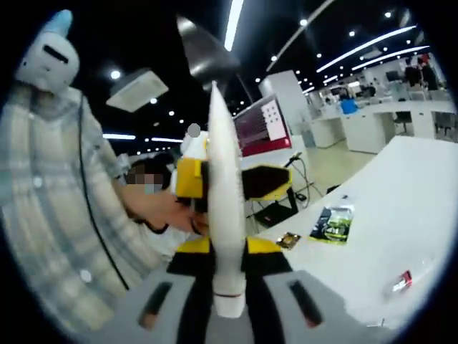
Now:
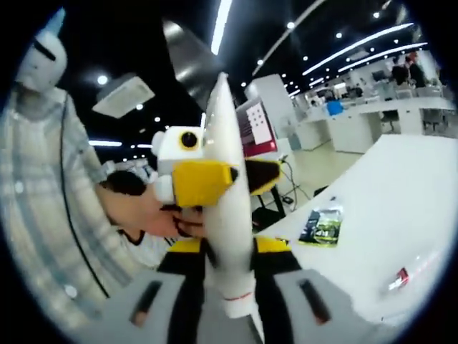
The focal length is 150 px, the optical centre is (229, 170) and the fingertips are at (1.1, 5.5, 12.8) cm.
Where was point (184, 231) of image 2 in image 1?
[197, 228]
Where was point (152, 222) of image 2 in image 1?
[170, 214]
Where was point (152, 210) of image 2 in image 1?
[169, 202]
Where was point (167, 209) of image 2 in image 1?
[183, 202]
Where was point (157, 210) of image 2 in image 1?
[173, 202]
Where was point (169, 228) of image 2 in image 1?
[185, 222]
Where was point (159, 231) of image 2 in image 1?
[177, 224]
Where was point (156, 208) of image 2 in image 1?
[172, 201]
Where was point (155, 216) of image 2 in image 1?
[172, 208]
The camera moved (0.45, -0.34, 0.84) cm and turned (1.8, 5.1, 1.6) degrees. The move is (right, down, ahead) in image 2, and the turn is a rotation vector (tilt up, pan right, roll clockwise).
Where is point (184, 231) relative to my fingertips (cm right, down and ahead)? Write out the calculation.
Match in image 1: (197, 228)
Lens distortion: small
Without the rotation = (197, 228) rotated by (-1.8, -5.1, -1.6) degrees = (184, 236)
Parallax in y = 236 − 231 = 5 px, too small to triangulate
Depth by eye ≈ 18.9 cm
Right of the camera ≈ -6.1 cm
Down from the camera ≈ 8.4 cm
Offset = (right, down, depth) − fingertips = (-6.1, 8.4, 18.9) − (1.1, 5.5, 12.8) = (-7.2, 2.9, 6.1) cm
Is that point where the fingertips would close? no
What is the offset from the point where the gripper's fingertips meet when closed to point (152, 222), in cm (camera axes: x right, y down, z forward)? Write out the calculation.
Match in image 1: (170, 214)
Lens distortion: too large to triangulate
Depth by eye ≈ 19.2 cm
Right of the camera ≈ -11.4 cm
Down from the camera ≈ 7.6 cm
Offset = (right, down, depth) − fingertips = (-11.4, 7.6, 19.2) − (1.1, 5.5, 12.8) = (-12.5, 2.1, 6.4) cm
Is that point where the fingertips would close? no
